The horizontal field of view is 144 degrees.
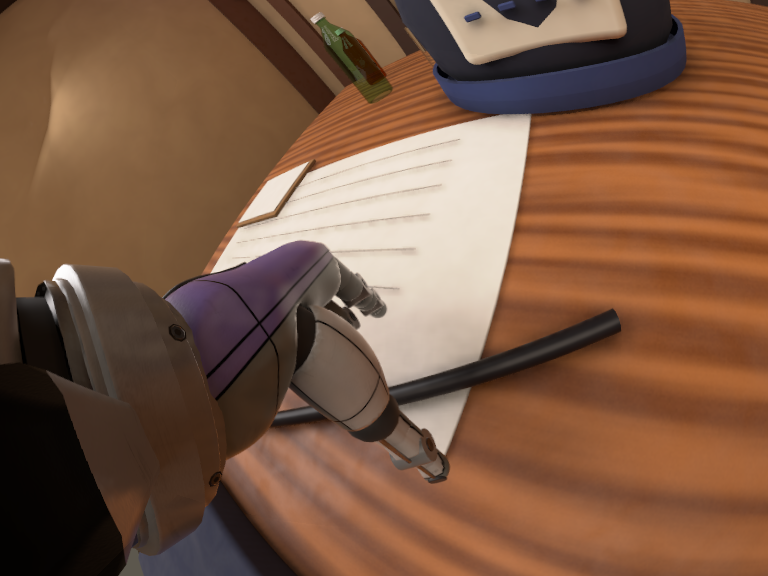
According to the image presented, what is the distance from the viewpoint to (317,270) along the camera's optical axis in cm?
11.2

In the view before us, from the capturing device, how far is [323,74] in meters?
1.939

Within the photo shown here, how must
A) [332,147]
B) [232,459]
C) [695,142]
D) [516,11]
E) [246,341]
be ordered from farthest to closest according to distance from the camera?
[332,147], [232,459], [516,11], [695,142], [246,341]

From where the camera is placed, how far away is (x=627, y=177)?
19.4 cm

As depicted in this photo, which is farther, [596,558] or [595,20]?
[595,20]

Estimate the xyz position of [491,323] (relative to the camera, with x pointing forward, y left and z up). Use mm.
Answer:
(212, -78, -26)

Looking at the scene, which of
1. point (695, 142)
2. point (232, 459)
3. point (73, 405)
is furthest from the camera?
point (232, 459)

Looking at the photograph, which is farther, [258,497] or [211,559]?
[258,497]

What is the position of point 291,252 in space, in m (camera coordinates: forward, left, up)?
(0.110, 0.034, 0.013)

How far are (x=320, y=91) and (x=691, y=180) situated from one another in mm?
2455

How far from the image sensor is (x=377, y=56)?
1.669 m

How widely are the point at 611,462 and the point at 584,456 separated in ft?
0.057

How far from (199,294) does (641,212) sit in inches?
10.86

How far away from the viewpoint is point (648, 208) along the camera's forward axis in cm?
17.1

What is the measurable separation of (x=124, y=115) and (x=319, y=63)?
1443 mm

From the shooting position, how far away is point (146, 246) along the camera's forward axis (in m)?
1.270

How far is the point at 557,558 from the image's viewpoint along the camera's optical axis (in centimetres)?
10.1

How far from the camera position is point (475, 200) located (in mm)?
284

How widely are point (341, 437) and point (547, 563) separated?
18.2cm

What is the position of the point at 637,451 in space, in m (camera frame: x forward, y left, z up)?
(0.110, -0.140, -0.090)

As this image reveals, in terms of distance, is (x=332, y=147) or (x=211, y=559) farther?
(x=332, y=147)

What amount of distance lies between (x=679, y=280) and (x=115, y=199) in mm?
1913

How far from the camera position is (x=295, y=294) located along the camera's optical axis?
90mm
